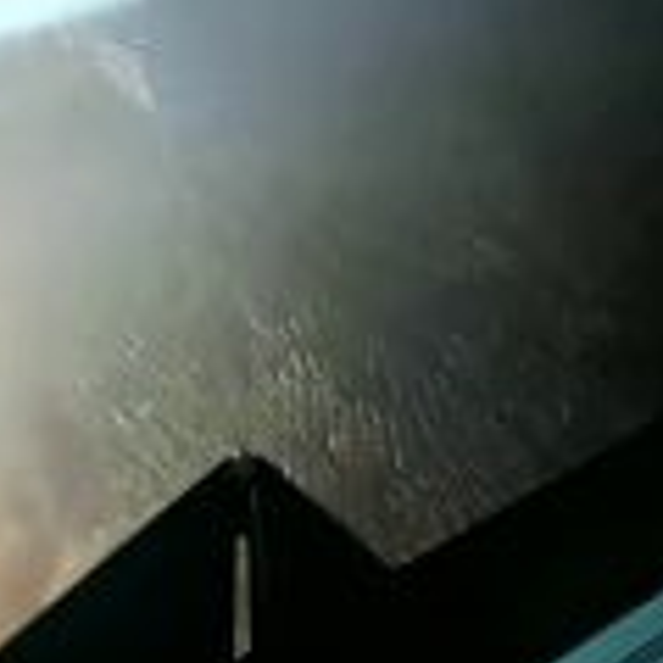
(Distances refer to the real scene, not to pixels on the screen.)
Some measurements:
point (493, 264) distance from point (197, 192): 0.127 metres
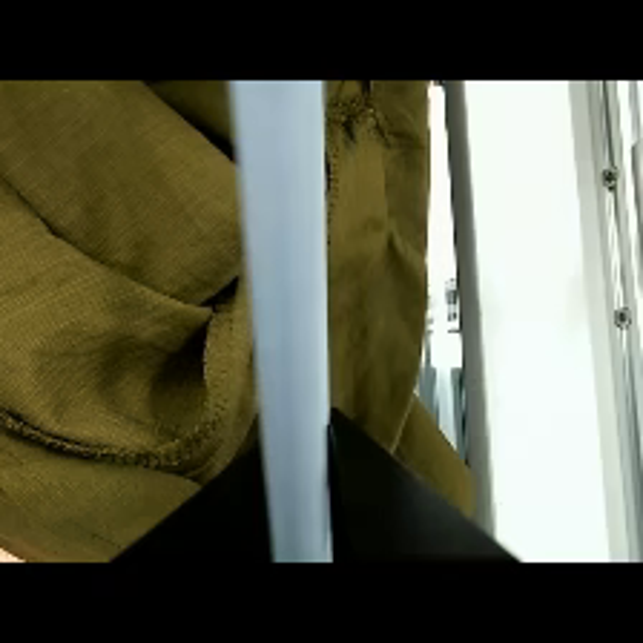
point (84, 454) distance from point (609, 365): 0.256 metres
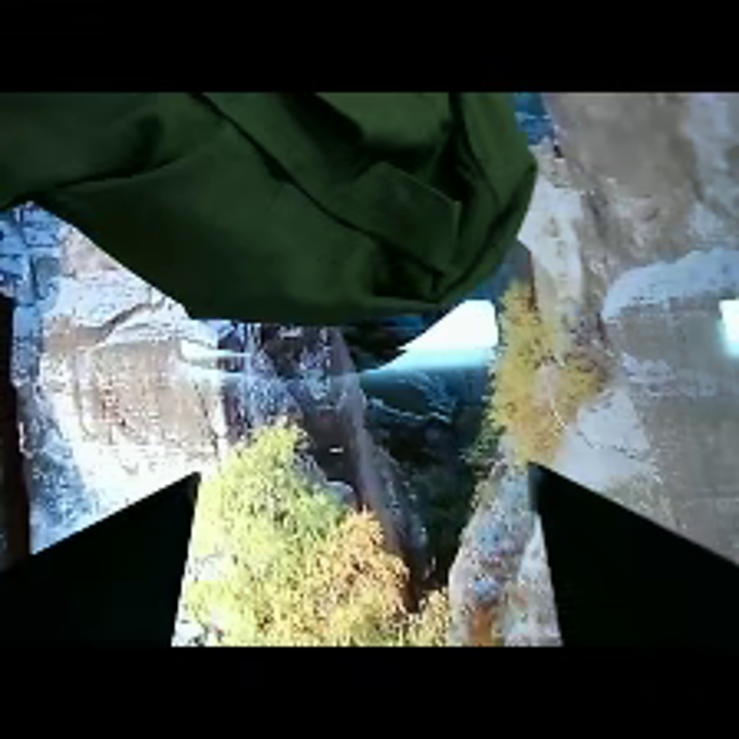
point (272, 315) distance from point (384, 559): 0.158 metres
